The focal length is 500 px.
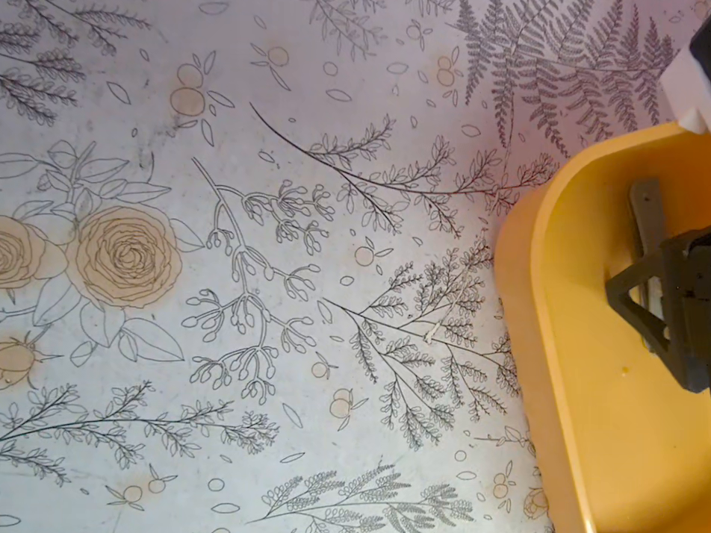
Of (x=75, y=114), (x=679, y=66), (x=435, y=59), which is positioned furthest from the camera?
(x=435, y=59)

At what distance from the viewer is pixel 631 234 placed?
26.2 cm

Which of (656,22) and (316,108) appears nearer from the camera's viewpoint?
(316,108)

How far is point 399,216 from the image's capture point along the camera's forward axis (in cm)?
25.0

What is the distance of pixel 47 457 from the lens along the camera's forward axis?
0.230m

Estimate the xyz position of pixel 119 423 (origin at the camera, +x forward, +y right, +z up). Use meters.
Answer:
(0.234, -0.093, -0.062)

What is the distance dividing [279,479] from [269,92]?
16.4 cm

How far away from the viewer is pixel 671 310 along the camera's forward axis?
0.605ft

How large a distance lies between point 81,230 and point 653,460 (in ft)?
1.034

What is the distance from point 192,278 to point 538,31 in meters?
0.207

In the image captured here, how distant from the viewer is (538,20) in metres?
0.260

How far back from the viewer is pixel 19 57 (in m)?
0.229

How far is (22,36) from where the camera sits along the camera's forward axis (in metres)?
0.229

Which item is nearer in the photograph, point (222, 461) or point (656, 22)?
point (222, 461)

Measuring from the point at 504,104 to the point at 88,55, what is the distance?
18.0cm

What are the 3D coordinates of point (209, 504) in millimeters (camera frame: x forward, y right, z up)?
(238, -61, -99)

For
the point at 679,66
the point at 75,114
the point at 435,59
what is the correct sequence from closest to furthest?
1. the point at 679,66
2. the point at 75,114
3. the point at 435,59

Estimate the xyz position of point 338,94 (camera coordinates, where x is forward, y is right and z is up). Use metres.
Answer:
(0.246, -0.005, 0.074)

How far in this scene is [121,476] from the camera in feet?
0.767

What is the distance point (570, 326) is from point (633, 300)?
0.041 m

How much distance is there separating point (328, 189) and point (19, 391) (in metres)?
0.141

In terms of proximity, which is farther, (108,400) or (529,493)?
(529,493)

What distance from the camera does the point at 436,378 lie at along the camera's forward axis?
0.831ft
